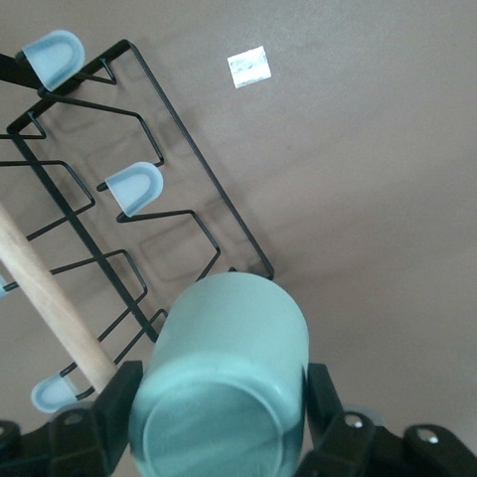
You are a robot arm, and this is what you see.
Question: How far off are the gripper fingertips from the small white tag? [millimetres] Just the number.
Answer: 241

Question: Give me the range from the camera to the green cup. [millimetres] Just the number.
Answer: 124

